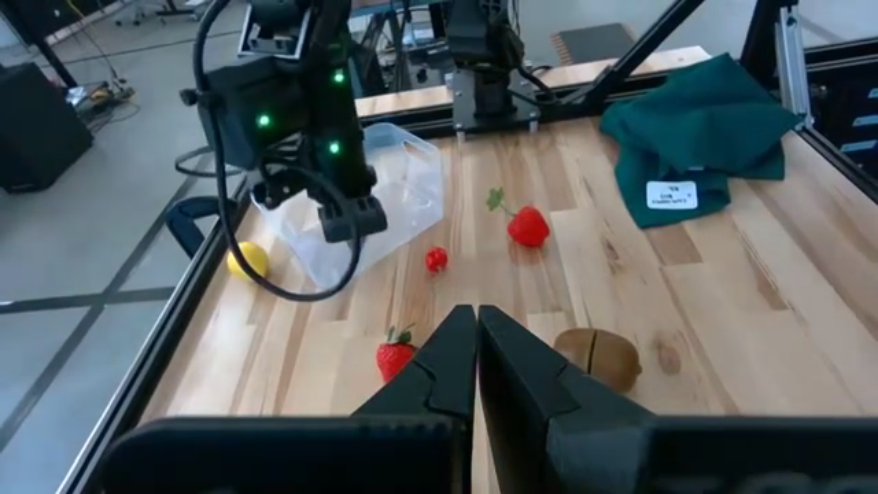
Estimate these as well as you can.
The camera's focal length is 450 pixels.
Tell me whether the dark green cloth at <696, 132> is left or right of the yellow lemon in the image.
(A) right
(B) left
-> A
To get to the white label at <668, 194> in this view, which way must the red strawberry at <528, 227> slide, left or right?
(A) right
(B) left
-> A
Taking the yellow lemon as the fixed target, in which direction, right or left, must the brown kiwi travel within the frame?
(A) left
(B) right
-> A
In this gripper camera view, is the dark green cloth at <696, 132> too wide to fit between fingers that open to 0.4m?
(A) No
(B) Yes
-> A
Tell me whether the brown kiwi has to head closer to the camera or farther from the camera to reach the yellow lemon.
(A) closer
(B) farther
-> B
Down or up in the picture: which way must the brown kiwi go to end up at the dark green cloth at <696, 132>?
(A) up
(B) down
-> A
